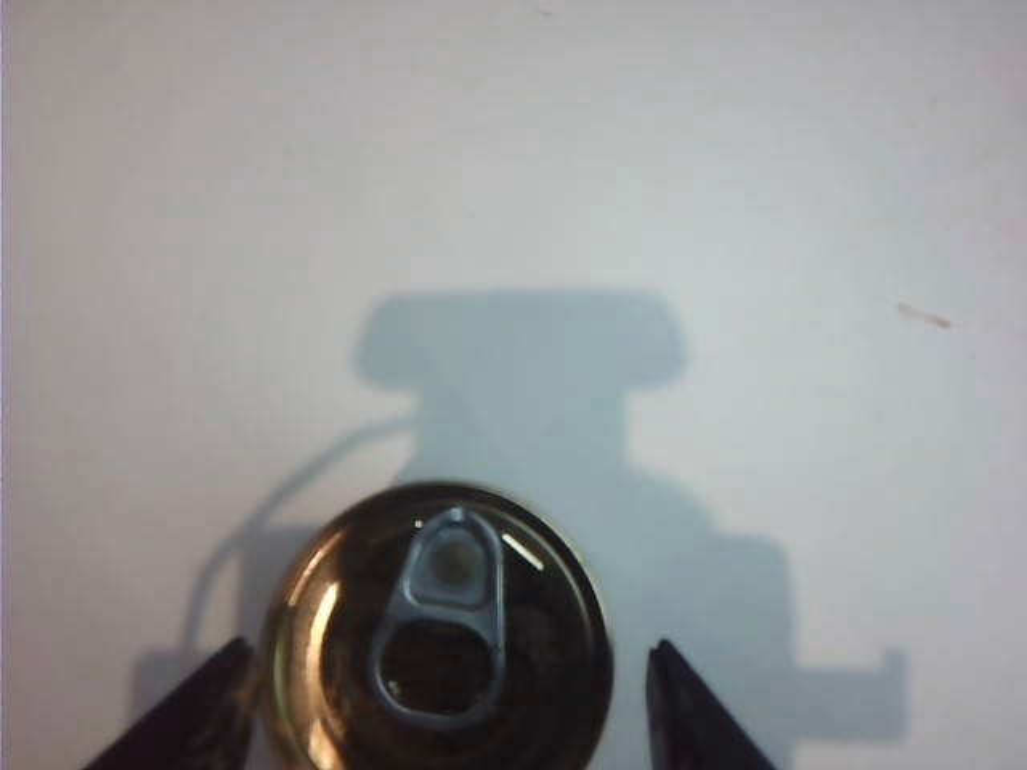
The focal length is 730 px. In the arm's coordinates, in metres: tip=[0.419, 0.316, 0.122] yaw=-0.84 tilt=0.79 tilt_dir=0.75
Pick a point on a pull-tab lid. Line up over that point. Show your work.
Pull-tab lid: at (438, 634)
Spot straight below the gripper: (466, 651)
Error right in the image ≈ -0.004 m
Error up in the image ≈ 0.003 m
Image right, in the arm's axes = (cos(yaw), sin(yaw)) = (cos(-0.84), sin(-0.84)) = (0.667, -0.745)
Image up, in the arm's axes = (-sin(yaw), cos(yaw)) = (0.745, 0.667)
Move = error right × image right + error up × image up = -0.004 × (0.667, -0.745) + 0.003 × (0.745, 0.667) = (0.000, 0.005) m
Target = tip + move = (0.419, 0.316) + (0.000, 0.005) = (0.419, 0.321) m
Distance to move = √(0.000² + 0.005²) = 0.005 m
Lined up before moving (within 0.02 m)? 0.005 < 0.02, so yes
